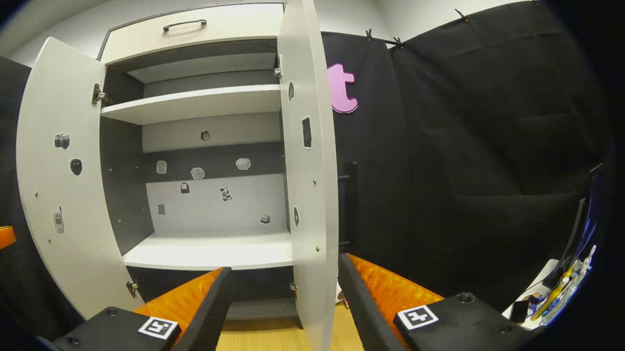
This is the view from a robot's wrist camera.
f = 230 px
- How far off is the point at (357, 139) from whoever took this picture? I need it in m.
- Depth: 1.121 m.
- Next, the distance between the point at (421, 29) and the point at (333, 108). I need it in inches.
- Around 36.2 in.
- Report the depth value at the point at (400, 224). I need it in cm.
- I'd say 123.8 cm.
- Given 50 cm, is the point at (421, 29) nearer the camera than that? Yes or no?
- no
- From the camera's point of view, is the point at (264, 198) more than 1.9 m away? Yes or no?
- no
